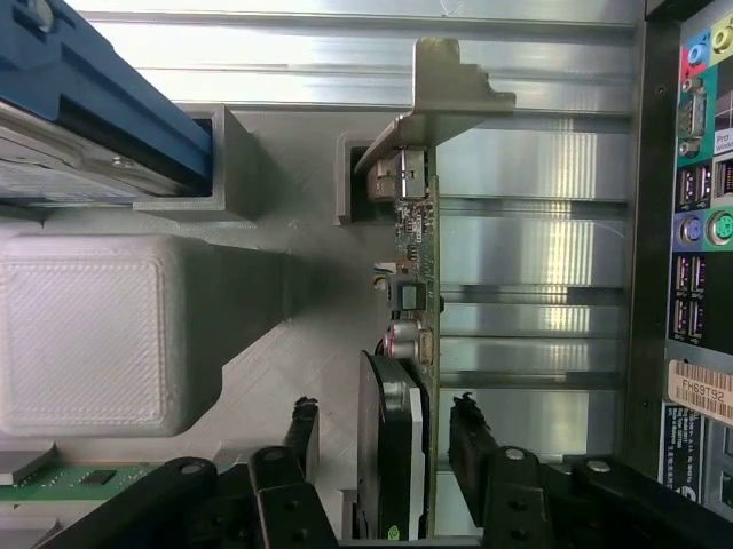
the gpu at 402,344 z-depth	5 inches
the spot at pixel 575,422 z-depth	8 inches
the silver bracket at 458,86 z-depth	3 inches
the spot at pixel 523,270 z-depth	8 inches
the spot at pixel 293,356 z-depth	8 inches
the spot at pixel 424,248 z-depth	5 inches
